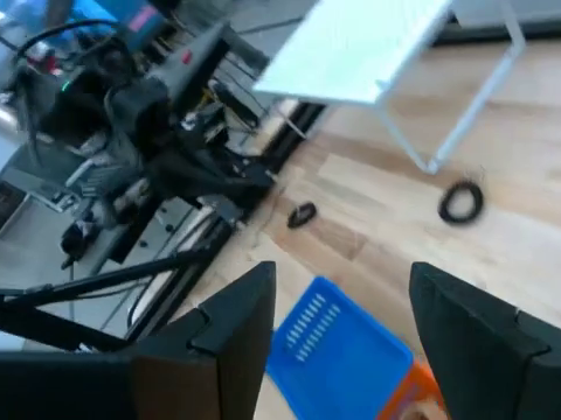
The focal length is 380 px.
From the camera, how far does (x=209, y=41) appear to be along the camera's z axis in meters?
1.087

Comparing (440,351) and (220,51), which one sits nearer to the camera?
(440,351)

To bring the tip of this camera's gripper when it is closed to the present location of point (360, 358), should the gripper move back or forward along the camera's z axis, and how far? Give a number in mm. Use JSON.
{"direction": "forward", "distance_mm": 284}

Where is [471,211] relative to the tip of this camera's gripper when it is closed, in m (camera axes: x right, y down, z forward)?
(0.184, -0.017, 0.280)

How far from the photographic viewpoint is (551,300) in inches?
11.76

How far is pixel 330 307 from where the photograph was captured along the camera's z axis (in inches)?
17.07

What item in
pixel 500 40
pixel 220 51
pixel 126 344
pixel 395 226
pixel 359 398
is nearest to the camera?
pixel 359 398

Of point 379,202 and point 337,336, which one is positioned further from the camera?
point 379,202

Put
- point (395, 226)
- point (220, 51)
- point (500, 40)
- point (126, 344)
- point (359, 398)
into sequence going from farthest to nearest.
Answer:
point (220, 51)
point (126, 344)
point (500, 40)
point (395, 226)
point (359, 398)

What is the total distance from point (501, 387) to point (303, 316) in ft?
1.238

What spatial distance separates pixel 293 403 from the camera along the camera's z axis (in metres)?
0.354

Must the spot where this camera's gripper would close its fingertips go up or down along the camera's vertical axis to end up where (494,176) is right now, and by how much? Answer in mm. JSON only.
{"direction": "up", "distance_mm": 56}

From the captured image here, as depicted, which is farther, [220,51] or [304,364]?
[220,51]

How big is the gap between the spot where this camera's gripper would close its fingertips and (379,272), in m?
0.348

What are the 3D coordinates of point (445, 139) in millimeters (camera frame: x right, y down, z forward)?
(213, -91, 474)

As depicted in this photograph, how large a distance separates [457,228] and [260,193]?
39.8 cm

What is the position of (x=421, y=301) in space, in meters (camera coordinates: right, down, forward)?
(0.036, 0.023, 0.094)

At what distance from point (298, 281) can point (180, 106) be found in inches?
28.09

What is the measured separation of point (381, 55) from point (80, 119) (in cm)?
33.2

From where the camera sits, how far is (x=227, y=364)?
6.4 cm

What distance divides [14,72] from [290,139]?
438 millimetres

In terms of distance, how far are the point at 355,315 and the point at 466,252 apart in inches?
5.43

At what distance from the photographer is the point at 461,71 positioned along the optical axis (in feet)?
1.709

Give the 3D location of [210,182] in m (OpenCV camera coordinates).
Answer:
(-0.074, -0.029, 0.417)

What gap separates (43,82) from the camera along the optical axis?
0.393m

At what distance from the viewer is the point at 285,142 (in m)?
0.734

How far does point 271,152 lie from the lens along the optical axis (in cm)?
75.9
